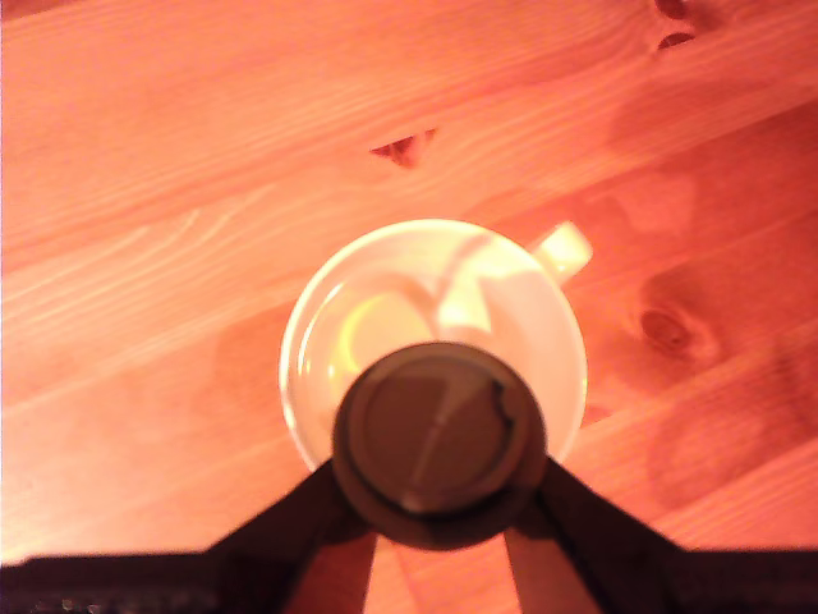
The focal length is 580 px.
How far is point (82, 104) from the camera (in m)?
0.224
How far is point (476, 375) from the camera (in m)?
0.100
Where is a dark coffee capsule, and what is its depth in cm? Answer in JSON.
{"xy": [437, 443], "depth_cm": 9.4}
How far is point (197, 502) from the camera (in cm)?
21.5
